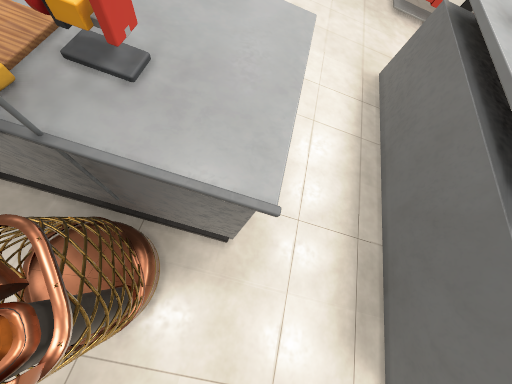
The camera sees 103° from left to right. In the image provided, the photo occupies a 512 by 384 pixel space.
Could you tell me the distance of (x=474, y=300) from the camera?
0.965 metres

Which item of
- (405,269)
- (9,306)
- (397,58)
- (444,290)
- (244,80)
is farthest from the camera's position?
(397,58)

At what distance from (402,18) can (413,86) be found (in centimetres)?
232.9

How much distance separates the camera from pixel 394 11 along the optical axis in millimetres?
3143

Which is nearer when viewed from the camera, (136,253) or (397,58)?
(136,253)

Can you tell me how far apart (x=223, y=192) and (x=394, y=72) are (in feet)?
8.380

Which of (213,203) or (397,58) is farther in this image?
(397,58)

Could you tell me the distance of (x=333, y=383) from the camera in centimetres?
119.0

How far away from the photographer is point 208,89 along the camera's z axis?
652 millimetres

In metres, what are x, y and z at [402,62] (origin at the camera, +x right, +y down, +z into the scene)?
(1.479, -1.307, 2.058)

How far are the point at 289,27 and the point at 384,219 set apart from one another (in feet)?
4.952

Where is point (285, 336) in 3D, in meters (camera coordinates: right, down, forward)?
(0.177, 0.866, 1.222)

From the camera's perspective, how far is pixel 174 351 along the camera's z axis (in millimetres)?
1080

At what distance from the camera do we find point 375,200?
1742 millimetres

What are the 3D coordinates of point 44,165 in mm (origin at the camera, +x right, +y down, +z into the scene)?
(-839, -105, 809)

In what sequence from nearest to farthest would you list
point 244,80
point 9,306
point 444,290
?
1. point 9,306
2. point 244,80
3. point 444,290

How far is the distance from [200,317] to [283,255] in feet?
2.042

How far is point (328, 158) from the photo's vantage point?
1793 millimetres

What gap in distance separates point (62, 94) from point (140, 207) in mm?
663

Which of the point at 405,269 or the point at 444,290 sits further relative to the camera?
the point at 405,269

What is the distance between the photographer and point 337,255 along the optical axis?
148.3 centimetres

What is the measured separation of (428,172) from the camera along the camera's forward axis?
1.402 m

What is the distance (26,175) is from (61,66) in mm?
843
